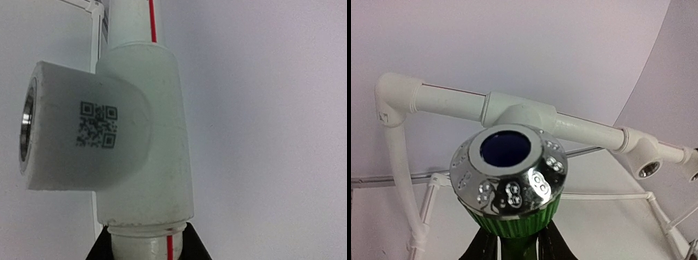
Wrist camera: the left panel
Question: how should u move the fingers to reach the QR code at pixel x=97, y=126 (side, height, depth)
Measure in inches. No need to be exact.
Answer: Left 1 inch / up 2 inches / back 0 inches

